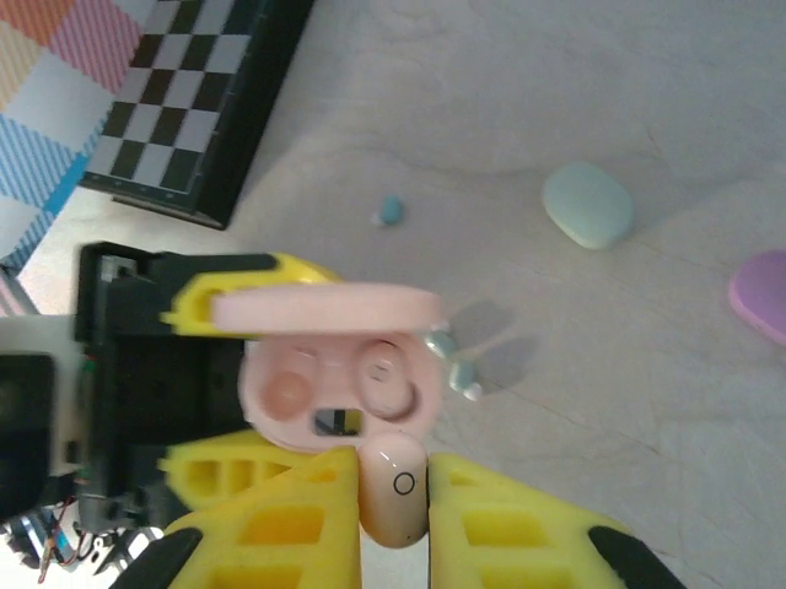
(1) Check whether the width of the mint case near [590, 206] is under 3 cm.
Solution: No.
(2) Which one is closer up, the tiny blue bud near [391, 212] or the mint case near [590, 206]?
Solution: The mint case.
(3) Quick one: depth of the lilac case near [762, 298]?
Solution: 25.2 cm.
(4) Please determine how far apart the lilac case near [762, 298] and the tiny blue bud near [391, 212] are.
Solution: 23.9 cm.
